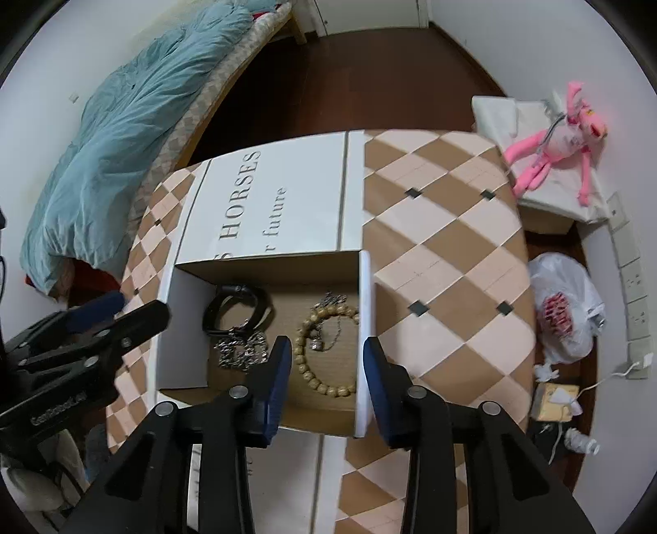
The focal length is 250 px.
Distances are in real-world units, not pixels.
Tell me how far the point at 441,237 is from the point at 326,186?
0.137m

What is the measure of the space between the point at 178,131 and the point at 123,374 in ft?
1.823

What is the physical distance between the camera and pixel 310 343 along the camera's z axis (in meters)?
0.223

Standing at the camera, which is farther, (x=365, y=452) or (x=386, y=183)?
(x=386, y=183)

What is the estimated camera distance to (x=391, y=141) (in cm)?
27.2

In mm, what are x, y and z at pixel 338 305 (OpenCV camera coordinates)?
(10, 24, 223)

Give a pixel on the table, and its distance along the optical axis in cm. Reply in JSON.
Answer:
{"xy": [452, 255], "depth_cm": 21.4}

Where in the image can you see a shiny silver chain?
[240, 349]

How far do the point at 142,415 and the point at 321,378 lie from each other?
27.8 cm

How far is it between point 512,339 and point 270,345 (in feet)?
0.740

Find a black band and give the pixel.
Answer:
(236, 308)

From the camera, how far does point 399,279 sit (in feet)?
0.726

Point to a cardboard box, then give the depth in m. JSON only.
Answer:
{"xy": [366, 288], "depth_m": 0.153}

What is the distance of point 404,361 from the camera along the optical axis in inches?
7.82

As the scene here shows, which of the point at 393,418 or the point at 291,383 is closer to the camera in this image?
the point at 393,418

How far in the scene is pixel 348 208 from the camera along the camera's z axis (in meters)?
0.257

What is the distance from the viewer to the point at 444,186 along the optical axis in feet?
0.774

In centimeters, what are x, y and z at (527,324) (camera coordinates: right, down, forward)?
(18.2, 4.1, 17.5)

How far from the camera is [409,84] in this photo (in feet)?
3.029

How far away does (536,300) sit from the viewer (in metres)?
0.453

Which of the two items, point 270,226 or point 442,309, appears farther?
point 270,226
